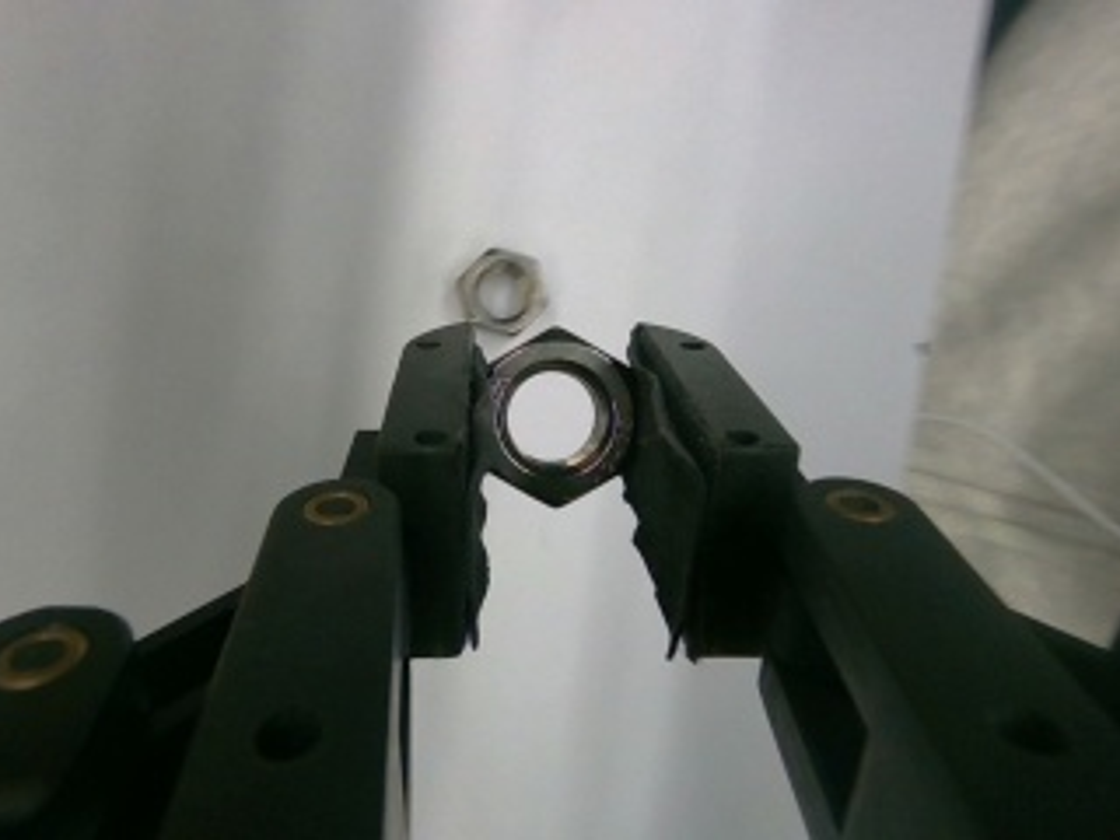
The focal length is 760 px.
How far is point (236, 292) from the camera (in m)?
0.200
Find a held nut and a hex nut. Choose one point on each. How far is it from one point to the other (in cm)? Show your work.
Held nut: at (558, 484), depth ≈ 10.2 cm
Hex nut: at (561, 418), depth ≈ 21.1 cm
Gap in the image plane ≈ 1.3 cm
Depth gap = 21.1 - 10.2 = 10.9 cm
Distance = √(gap in the image plane² + depth gap²) = √(1.3² + 10.9²) = 11.0 cm
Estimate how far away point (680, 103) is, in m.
0.208
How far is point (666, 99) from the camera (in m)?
0.208
